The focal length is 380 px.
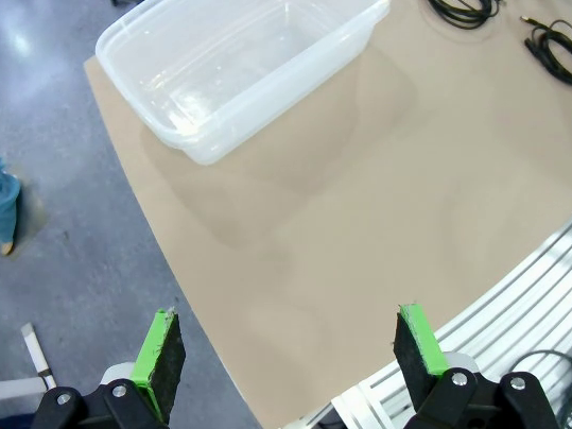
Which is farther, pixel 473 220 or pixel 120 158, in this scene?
pixel 120 158

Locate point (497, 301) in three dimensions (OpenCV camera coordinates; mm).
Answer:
(344, 140, 552)

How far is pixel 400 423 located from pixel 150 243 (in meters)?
1.131

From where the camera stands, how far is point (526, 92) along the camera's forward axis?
49.2 centimetres

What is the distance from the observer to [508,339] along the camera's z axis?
53.3cm

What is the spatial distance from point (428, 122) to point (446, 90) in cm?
6.6

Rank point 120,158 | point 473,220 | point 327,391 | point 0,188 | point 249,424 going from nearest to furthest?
point 327,391, point 473,220, point 120,158, point 249,424, point 0,188

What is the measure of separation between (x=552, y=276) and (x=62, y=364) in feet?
5.222

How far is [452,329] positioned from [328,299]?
260mm

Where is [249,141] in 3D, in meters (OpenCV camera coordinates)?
(-0.045, -0.091, 0.475)

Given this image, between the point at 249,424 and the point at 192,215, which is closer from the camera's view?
the point at 192,215

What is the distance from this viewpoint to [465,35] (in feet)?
1.717

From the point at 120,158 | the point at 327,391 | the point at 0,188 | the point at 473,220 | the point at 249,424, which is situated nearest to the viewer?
the point at 327,391

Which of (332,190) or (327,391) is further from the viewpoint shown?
(332,190)

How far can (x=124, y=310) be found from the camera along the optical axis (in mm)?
1316

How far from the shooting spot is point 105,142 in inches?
59.53

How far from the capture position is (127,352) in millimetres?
1270

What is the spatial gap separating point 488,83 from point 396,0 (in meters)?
0.203

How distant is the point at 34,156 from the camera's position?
59.61 inches

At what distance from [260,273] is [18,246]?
1498 mm

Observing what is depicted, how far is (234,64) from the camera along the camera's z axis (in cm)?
49.7

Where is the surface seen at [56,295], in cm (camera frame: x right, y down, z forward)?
(-92.1, 32.4, 133.4)

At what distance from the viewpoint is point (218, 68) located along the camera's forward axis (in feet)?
1.625
